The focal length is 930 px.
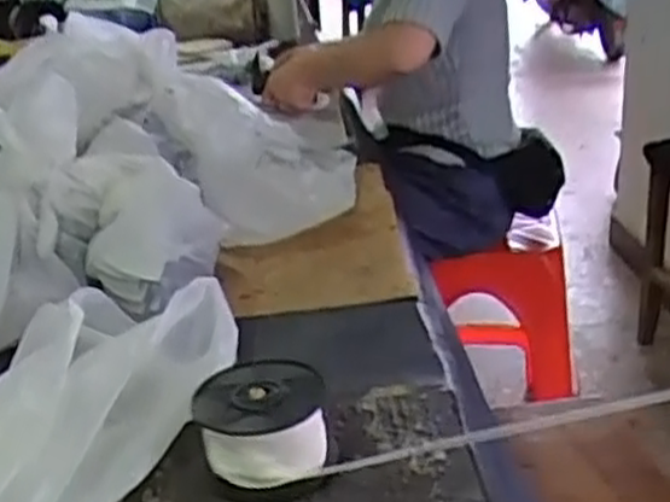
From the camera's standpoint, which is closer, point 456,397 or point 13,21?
point 456,397

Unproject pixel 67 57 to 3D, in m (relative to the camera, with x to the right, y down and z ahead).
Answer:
(-0.330, -0.238, 1.133)

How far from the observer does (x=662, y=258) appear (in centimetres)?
229.4

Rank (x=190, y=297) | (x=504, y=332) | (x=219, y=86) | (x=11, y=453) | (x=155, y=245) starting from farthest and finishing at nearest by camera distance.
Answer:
(x=504, y=332) → (x=219, y=86) → (x=155, y=245) → (x=190, y=297) → (x=11, y=453)

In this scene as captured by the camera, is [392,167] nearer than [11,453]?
No

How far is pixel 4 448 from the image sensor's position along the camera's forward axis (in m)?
0.603

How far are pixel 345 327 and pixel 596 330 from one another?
1.642m

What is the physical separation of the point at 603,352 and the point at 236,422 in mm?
1959

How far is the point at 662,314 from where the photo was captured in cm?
231.7

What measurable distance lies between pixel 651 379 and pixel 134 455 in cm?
189.9

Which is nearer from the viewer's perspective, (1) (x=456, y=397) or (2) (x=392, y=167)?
(1) (x=456, y=397)

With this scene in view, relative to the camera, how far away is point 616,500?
0.958 meters

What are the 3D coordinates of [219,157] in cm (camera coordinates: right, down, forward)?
(-14.2, -11.5, 113.3)

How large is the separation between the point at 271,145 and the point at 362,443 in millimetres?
543

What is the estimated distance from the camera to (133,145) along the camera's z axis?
1123 mm

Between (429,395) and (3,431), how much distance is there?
1.052 feet

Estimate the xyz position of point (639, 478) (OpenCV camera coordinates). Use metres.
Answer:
(0.319, 0.239, 0.981)

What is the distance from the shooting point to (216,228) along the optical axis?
3.275 ft

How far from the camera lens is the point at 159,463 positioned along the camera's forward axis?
677mm

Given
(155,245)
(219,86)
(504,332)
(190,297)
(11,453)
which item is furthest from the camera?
(504,332)

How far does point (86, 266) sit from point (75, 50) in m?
0.333

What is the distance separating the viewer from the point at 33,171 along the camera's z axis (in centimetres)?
93.2

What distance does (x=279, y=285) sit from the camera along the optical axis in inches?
38.88
